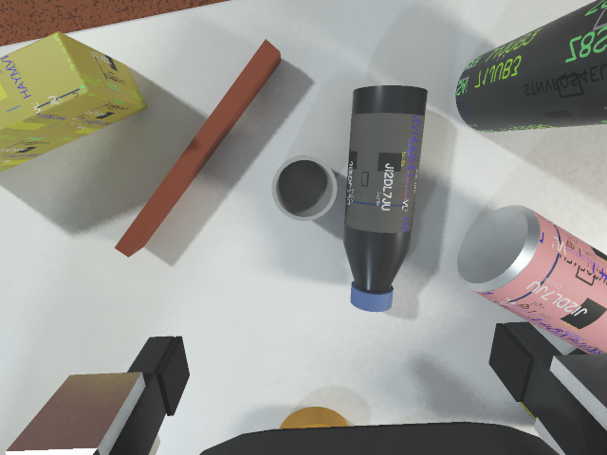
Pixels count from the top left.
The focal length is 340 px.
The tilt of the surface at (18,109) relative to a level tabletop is 0 degrees.
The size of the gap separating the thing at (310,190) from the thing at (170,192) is 4.2 centimeters.
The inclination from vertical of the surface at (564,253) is 59 degrees.
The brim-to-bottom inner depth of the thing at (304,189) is 3.0 centimeters.
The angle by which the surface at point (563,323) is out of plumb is 50 degrees.
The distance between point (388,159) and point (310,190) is 6.2 centimeters.
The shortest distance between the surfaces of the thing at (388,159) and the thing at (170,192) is 5.1 centimeters.
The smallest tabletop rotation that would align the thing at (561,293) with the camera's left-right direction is 29 degrees.
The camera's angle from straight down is 14 degrees.
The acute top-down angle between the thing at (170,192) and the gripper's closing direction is 48 degrees.
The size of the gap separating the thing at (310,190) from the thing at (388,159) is 0.9 centimeters.
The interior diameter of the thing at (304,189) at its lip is 3.6 centimeters.
